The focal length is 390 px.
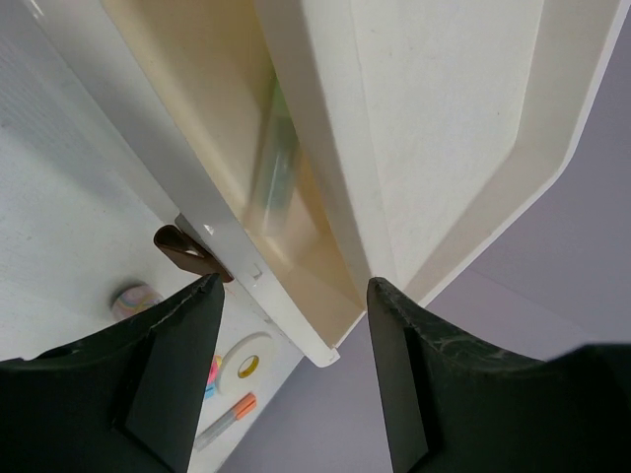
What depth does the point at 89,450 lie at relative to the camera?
65 mm

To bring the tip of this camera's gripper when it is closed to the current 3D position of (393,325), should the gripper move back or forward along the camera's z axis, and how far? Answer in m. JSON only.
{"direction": "back", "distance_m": 0.046}

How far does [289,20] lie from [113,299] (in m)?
0.359

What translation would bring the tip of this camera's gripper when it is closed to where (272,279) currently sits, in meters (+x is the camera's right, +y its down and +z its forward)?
(-0.010, 0.000, 0.020)

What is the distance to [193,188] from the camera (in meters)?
0.119

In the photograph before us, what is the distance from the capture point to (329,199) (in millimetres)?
159

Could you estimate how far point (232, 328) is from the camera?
54.3cm

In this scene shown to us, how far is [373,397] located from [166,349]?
713 millimetres

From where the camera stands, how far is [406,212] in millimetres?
209

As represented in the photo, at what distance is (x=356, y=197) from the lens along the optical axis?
15.0cm

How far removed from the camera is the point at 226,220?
0.136 m

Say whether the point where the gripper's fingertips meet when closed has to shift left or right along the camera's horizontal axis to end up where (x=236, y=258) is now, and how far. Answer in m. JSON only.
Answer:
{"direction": "left", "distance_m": 0.022}

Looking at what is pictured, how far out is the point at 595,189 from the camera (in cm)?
43.5

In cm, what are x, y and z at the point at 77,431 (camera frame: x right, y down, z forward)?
(-3.6, 3.0, 6.0)

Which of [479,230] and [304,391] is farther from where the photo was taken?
[304,391]

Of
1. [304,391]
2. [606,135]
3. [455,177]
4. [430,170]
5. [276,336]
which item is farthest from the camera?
[304,391]

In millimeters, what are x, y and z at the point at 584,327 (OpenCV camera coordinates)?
(485, 153, 672)

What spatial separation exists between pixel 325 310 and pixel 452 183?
11.5 cm

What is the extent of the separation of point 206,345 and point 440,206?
6.78 inches

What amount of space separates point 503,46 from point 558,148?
4.47 inches

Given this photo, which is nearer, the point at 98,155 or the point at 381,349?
the point at 381,349

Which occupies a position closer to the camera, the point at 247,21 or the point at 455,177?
the point at 247,21

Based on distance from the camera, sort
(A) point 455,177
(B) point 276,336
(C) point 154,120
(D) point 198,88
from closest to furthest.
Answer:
(C) point 154,120 < (D) point 198,88 < (A) point 455,177 < (B) point 276,336

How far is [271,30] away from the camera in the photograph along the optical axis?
0.106 meters

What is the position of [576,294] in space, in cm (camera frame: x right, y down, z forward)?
(43.0, 8.6, 61.4)

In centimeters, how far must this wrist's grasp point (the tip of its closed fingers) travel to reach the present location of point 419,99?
9.5

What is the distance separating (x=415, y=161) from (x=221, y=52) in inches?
4.10
